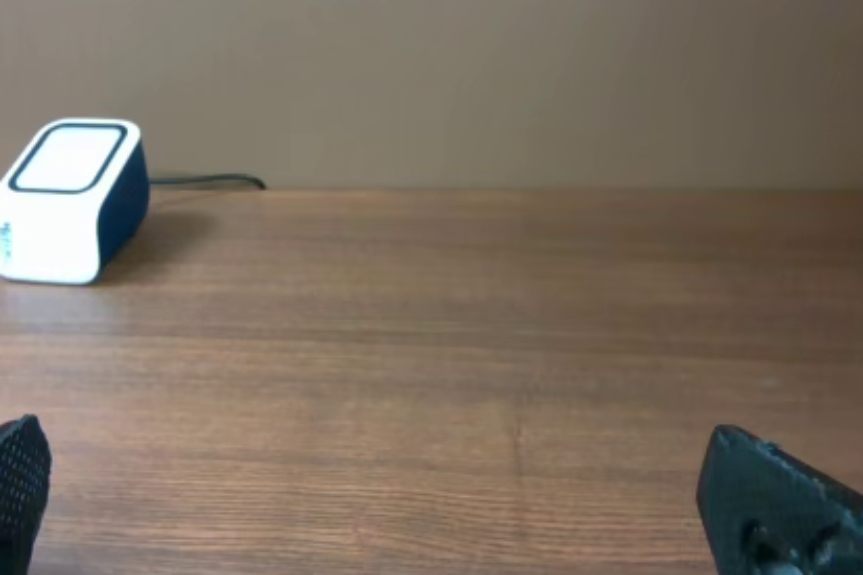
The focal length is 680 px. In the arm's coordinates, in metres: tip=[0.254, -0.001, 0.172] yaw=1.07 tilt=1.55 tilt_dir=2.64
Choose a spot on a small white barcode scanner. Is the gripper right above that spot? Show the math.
Small white barcode scanner: at (67, 205)
Going straight down, the gripper lands: below the image
Gap right in the image ≈ -0.222 m
Gap up in the image ≈ 0.360 m
Image right, in the arm's axes = (cos(yaw), sin(yaw)) = (cos(1.07), sin(1.07)) = (0.480, 0.877)
Image up, in the arm's axes = (-sin(yaw), cos(yaw)) = (-0.877, 0.480)
Move = gap right * image right + gap up * image up = -0.222 * (0.480, 0.877) + 0.360 * (-0.877, 0.480) = (-0.422, -0.022) m
Target = tip + move = (0.254, -0.001) + (-0.422, -0.022) = (-0.168, -0.023) m
Distance to move = sqrt((-0.422)^2 + (-0.022)^2) = 0.423 m
Lined up (within 0.02 m)? 0.423 >= 0.02, so no
